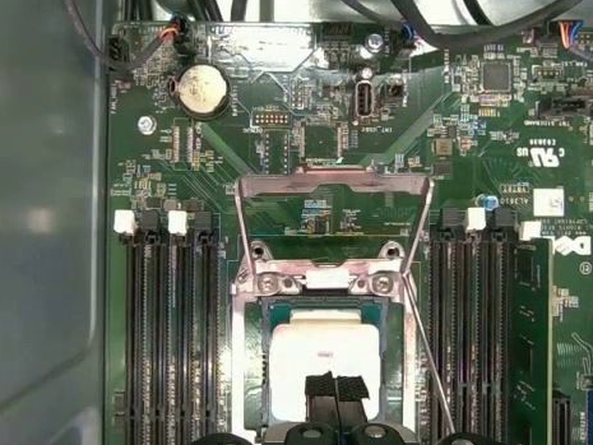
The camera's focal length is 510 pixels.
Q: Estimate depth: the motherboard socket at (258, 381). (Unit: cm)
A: The camera is 21.3 cm from the motherboard socket at (258, 381).
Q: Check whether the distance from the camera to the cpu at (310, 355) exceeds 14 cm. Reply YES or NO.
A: YES
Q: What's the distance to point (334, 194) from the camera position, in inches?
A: Approximately 8.4 in.
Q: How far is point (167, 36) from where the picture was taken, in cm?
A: Close to 19.2 cm.
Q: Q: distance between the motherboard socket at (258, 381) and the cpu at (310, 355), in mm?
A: I'd say 26 mm.
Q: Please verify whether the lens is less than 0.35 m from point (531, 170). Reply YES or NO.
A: YES
